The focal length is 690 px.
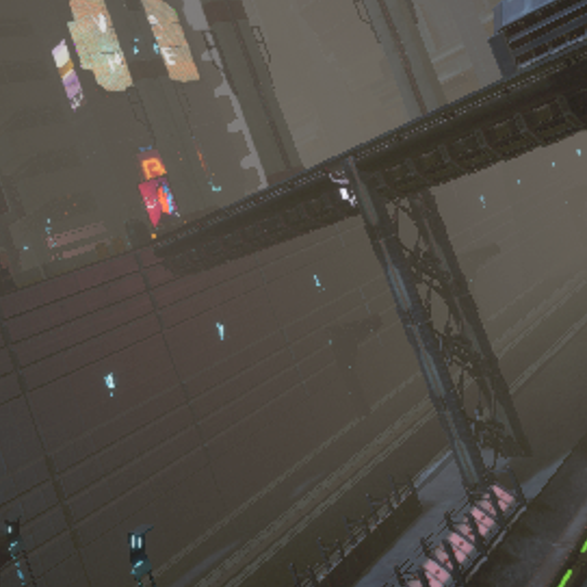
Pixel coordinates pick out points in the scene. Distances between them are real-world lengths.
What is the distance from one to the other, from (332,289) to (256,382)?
7.11 metres

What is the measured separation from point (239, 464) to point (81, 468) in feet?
23.8

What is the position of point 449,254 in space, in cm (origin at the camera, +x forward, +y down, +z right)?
(2451, -152, 564)

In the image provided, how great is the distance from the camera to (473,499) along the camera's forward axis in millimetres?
22050

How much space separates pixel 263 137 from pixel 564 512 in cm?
2033

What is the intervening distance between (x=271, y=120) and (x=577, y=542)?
22.2 m

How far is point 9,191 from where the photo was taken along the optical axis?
38.5m

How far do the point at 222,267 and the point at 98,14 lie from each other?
21020mm

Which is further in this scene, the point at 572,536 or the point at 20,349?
the point at 20,349

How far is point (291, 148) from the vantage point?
3413 cm

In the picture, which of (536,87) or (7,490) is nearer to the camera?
(536,87)

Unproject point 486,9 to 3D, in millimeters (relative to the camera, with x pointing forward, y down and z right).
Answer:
(40744, -18194, 12378)

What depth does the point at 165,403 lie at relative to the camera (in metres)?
31.7

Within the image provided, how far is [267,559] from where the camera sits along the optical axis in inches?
1062

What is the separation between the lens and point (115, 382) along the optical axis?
101ft

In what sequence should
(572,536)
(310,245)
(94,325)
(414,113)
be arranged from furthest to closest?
(310,245) → (414,113) → (94,325) → (572,536)

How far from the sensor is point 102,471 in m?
29.8

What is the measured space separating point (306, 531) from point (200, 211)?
60.2 feet

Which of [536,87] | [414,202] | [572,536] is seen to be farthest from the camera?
[414,202]

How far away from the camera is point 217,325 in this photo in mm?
33992

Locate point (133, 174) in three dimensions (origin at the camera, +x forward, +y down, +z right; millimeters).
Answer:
(43816, -7751, -9764)

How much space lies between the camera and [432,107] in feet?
103

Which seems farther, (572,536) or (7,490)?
(7,490)
